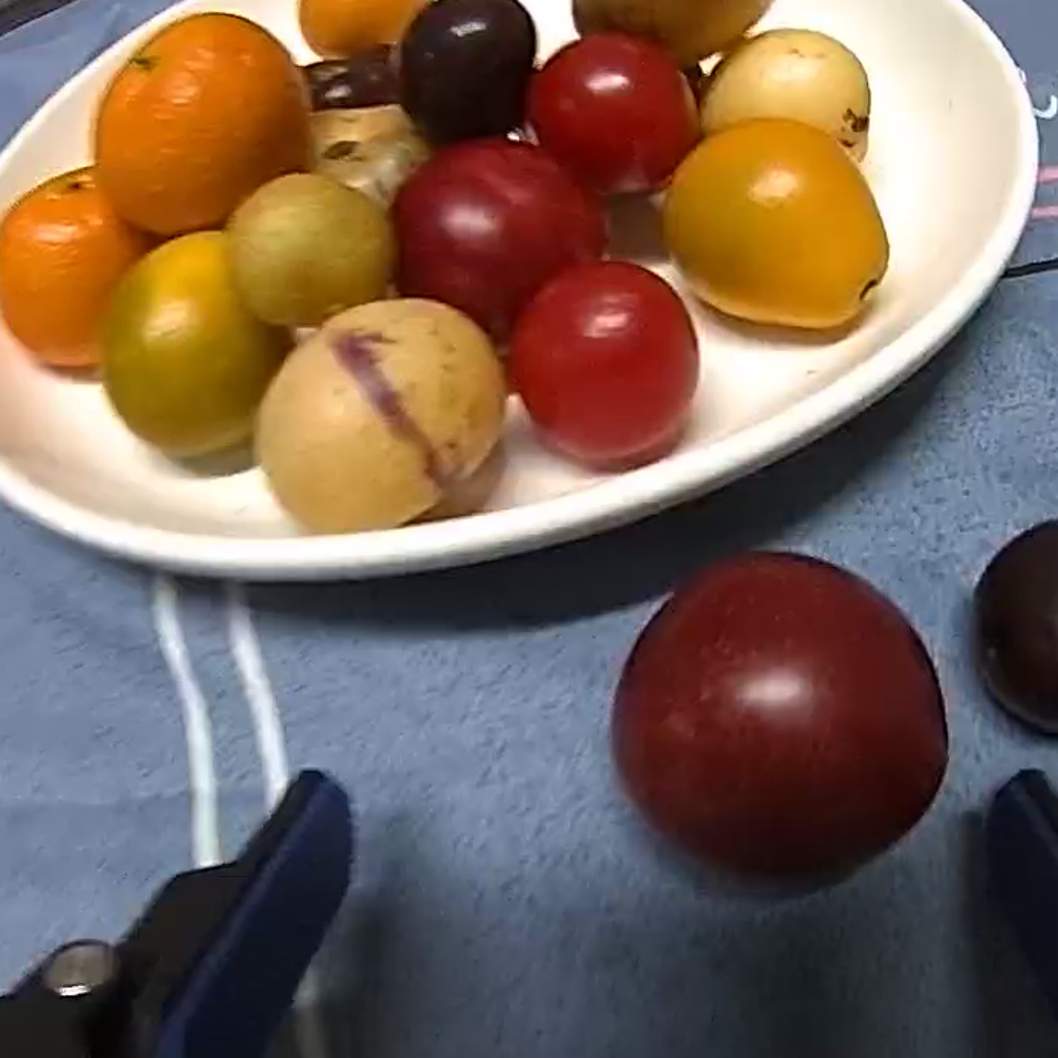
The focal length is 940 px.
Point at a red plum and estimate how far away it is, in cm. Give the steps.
Pixel: (780, 712)
Edges: (678, 852), (886, 596)
Apparent size = √((886 − 678)² + (852 − 596)²) = 330 px
Physical size ≈ 4.0 cm
Depth = focal length × physical size ÷ apparent size = 940 × 4.0 ÷ 330 = 11.4 cm
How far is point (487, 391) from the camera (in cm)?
13.6
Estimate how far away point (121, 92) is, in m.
0.138
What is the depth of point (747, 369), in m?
0.169
